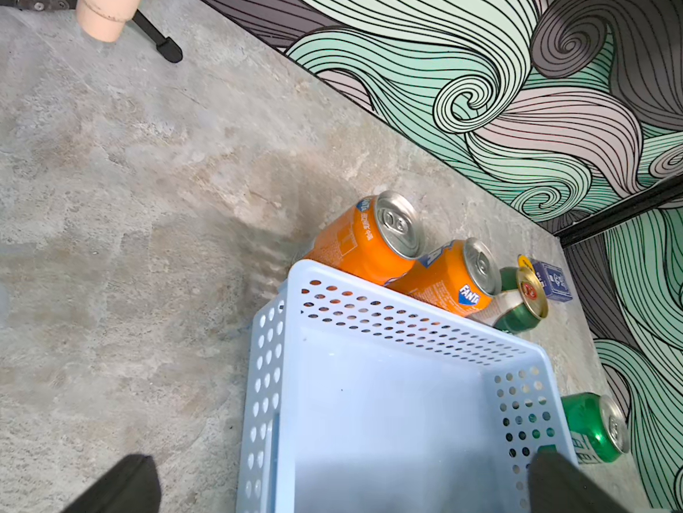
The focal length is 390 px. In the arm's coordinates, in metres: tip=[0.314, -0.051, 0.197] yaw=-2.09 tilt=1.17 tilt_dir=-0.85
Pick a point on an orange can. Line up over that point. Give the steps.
Orange can: at (370, 242)
Spot straight below the gripper: (143, 504)
Offset right in the picture ≈ 0.091 m
Offset up in the picture ≈ 0.151 m
Picture right, in the arm's axes = (cos(yaw), sin(yaw)) = (cos(-2.09), sin(-2.09)) = (-0.496, -0.868)
Picture up, in the arm's axes = (-sin(yaw), cos(yaw)) = (0.868, -0.496)
Move = offset right * picture right + offset up * picture up = 0.091 * (-0.496, -0.868) + 0.151 * (0.868, -0.496) = (0.086, -0.154) m
Target = tip + move = (0.314, -0.051) + (0.086, -0.154) = (0.400, -0.205) m
Length of the move = sqrt(0.086^2 + (-0.154)^2) = 0.176 m
Already lined up (within 0.02 m)? 0.176 >= 0.02, so no
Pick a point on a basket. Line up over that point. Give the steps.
Basket: at (404, 410)
Spot straight below the gripper: (143, 504)
Offset right in the picture ≈ 0.218 m
Offset up in the picture ≈ 0.076 m
Picture right, in the arm's axes = (cos(yaw), sin(yaw)) = (cos(-2.09), sin(-2.09)) = (-0.496, -0.868)
Picture up, in the arm's axes = (-sin(yaw), cos(yaw)) = (0.868, -0.496)
Move = offset right * picture right + offset up * picture up = 0.218 * (-0.496, -0.868) + 0.076 * (0.868, -0.496) = (-0.042, -0.227) m
Target = tip + move = (0.314, -0.051) + (-0.042, -0.227) = (0.272, -0.278) m
Length of the move = sqrt((-0.042)^2 + (-0.227)^2) = 0.231 m
Already lined up (within 0.02 m)? 0.231 >= 0.02, so no
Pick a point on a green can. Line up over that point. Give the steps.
Green can: at (592, 412)
Spot straight below the gripper: (143, 504)
Offset right in the picture ≈ 0.388 m
Offset up in the picture ≈ 0.078 m
Picture right, in the arm's axes = (cos(yaw), sin(yaw)) = (cos(-2.09), sin(-2.09)) = (-0.496, -0.868)
Picture up, in the arm's axes = (-sin(yaw), cos(yaw)) = (0.868, -0.496)
Move = offset right * picture right + offset up * picture up = 0.388 * (-0.496, -0.868) + 0.078 * (0.868, -0.496) = (-0.125, -0.375) m
Target = tip + move = (0.314, -0.051) + (-0.125, -0.375) = (0.189, -0.426) m
Length of the move = sqrt((-0.125)^2 + (-0.375)^2) = 0.395 m
Already lined up (within 0.02 m)? 0.395 >= 0.02, so no
